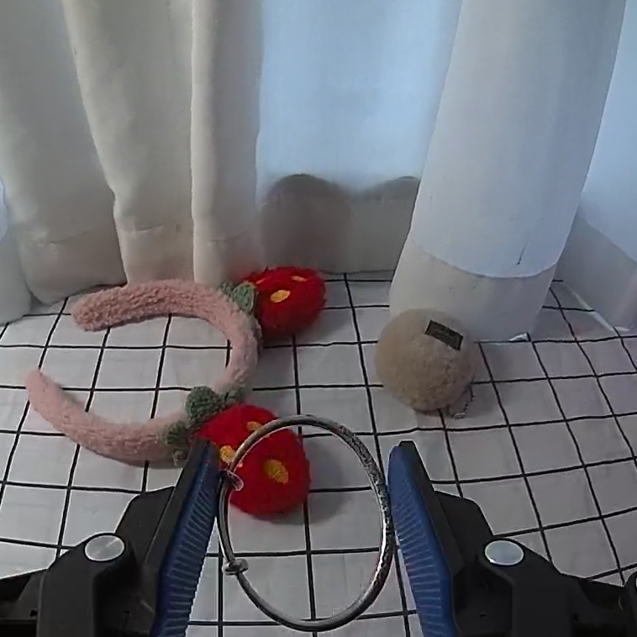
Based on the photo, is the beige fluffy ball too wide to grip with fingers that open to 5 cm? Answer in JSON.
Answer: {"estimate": true}
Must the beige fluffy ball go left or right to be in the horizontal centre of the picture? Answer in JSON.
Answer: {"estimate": "left"}
